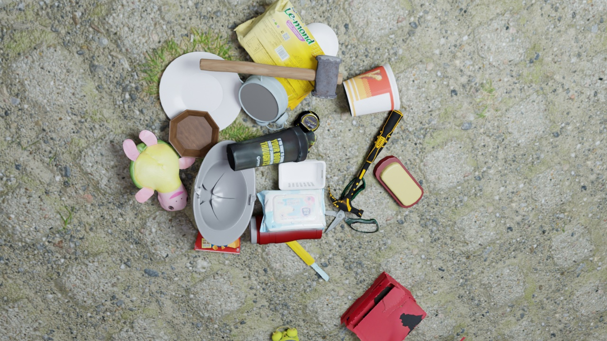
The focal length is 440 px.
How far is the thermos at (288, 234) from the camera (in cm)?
122.5
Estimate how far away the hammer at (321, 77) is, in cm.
100.2
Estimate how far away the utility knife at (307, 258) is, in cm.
130.4
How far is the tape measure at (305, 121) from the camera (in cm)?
116.7
